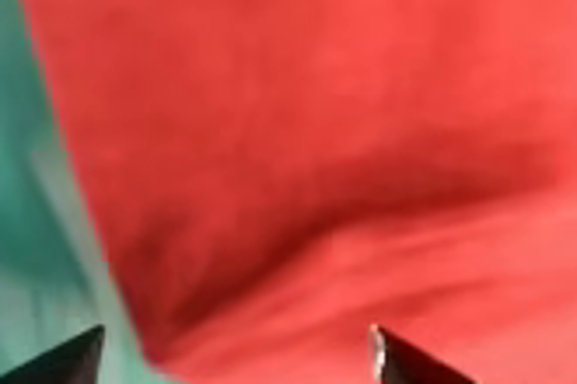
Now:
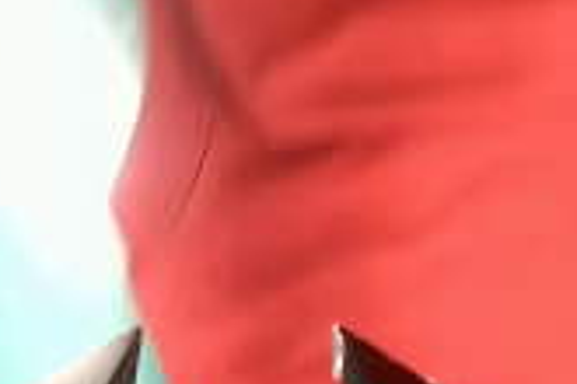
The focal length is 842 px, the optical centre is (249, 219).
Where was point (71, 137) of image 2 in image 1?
out of view
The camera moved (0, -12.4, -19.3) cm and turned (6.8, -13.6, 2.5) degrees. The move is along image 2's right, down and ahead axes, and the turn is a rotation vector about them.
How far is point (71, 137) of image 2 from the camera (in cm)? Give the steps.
Match in image 1: out of view, so can't triangulate
Depth: about 28.2 cm
